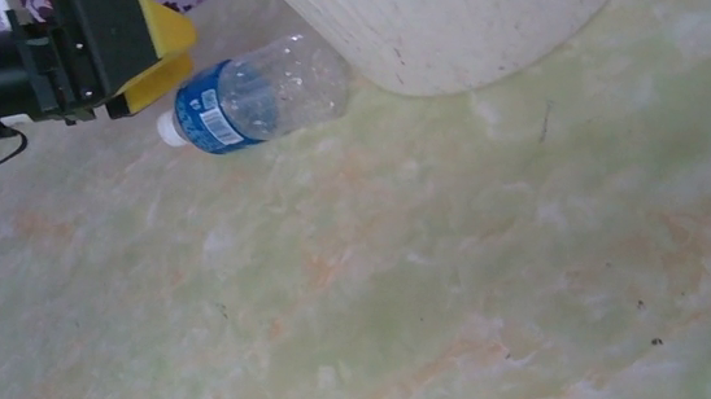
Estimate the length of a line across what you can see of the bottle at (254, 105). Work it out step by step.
Actual size: about 6.1 cm
Edges: (238, 58), (266, 140)
Size in the image = sqrt((266 - 238)^2 + (140 - 58)^2) = 87 px
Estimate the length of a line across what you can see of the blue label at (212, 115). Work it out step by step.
Actual size: about 5.9 cm
Edges: (197, 74), (227, 152)
Size in the image = sqrt((227 - 197)^2 + (152 - 74)^2) = 84 px
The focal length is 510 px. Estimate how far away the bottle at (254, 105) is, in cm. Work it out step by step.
Depth = focal length * actual size / size in the image = 510 * 6.1 / 87 = 35.8 cm
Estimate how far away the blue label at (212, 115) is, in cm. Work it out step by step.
Depth = focal length * actual size / size in the image = 510 * 5.9 / 84 = 35.8 cm
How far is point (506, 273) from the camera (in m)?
0.267
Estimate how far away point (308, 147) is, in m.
0.379
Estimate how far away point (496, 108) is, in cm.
30.5
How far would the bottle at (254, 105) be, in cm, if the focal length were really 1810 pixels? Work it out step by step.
Depth = focal length * actual size / size in the image = 1810 * 6.1 / 87 = 126.9 cm
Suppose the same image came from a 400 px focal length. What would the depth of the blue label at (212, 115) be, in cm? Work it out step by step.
Depth = focal length * actual size / size in the image = 400 * 5.9 / 84 = 28.1 cm
